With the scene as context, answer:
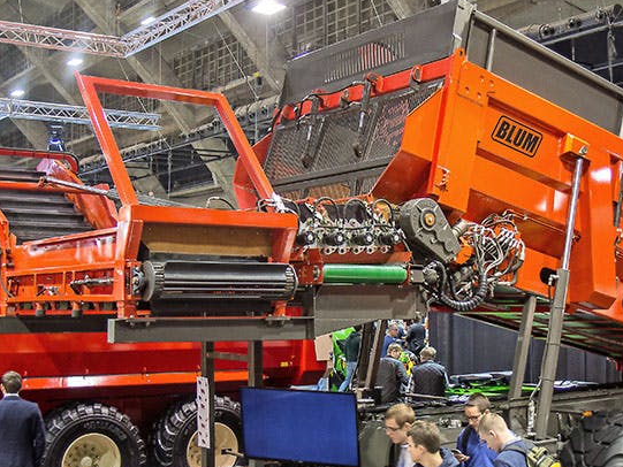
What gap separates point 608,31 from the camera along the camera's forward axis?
11.5m

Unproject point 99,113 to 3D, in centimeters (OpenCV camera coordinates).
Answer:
(-120, -69, 521)

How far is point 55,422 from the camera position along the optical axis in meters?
8.37

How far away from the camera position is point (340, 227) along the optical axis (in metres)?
5.31

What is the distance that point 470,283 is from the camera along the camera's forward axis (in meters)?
5.78

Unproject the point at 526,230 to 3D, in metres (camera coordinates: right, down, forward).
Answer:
(1.57, -0.02, 6.48)

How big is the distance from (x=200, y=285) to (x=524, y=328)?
2650mm

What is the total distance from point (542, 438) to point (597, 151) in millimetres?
2150

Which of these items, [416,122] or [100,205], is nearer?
[416,122]

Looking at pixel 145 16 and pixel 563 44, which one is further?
pixel 145 16

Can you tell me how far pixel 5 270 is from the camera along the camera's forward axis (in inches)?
259

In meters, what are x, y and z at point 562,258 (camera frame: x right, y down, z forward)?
(1.82, 0.18, 6.43)

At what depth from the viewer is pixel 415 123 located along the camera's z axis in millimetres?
5692

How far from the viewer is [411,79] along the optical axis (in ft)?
19.5

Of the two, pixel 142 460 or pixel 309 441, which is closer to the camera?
pixel 309 441

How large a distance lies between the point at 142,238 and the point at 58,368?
4.33m

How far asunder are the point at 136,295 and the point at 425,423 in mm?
1628

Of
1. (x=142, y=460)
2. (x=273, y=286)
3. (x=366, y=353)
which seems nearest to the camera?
(x=273, y=286)

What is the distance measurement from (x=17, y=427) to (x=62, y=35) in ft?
38.9

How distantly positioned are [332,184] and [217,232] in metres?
1.63

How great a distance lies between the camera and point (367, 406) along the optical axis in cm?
677

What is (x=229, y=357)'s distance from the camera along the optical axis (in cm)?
666

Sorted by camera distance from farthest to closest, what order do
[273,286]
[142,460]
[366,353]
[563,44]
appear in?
1. [563,44]
2. [142,460]
3. [366,353]
4. [273,286]
